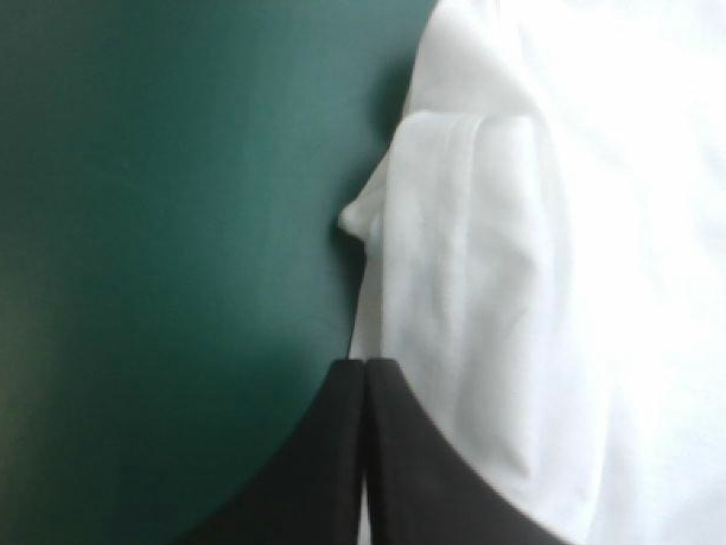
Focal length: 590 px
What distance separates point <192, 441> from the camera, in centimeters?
Looks like 16.4 centimeters.
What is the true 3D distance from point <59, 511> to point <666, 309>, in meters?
That's roughly 0.192 meters.
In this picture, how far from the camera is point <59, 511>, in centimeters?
The camera is 15.4 centimeters from point <59, 511>.
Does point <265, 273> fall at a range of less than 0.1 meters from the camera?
nope
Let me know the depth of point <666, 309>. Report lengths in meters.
0.202 meters, roughly.
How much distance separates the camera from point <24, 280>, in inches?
It's about 6.3 inches away.
